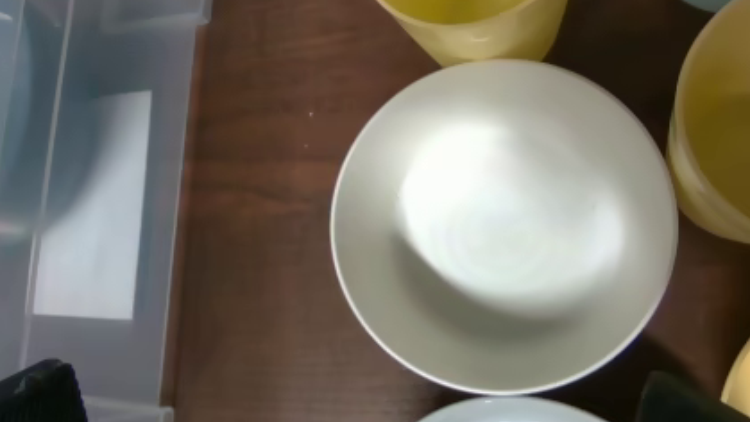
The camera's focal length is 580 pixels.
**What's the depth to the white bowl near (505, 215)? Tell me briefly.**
The white bowl near (505, 215) sits 24.5 centimeters from the camera.

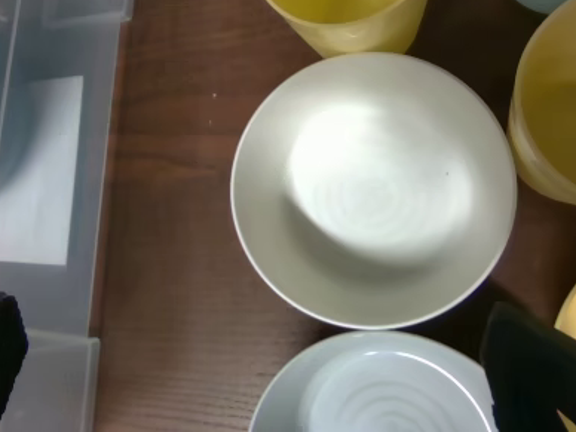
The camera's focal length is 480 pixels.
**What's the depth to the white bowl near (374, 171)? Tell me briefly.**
The white bowl near (374, 171) sits 24.8 centimeters from the camera.

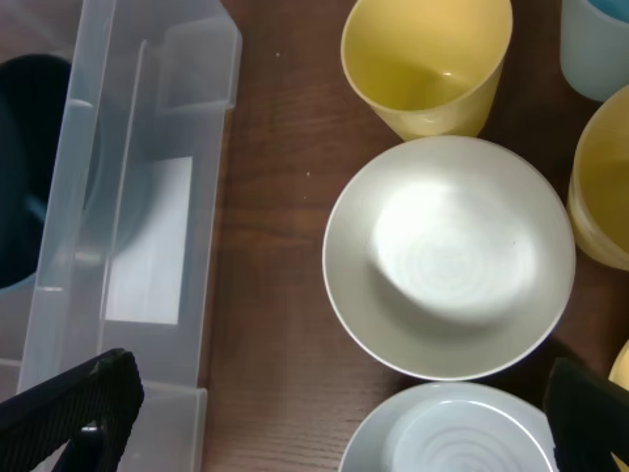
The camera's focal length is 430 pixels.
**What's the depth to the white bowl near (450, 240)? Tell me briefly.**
The white bowl near (450, 240) sits 24.7 centimeters from the camera.

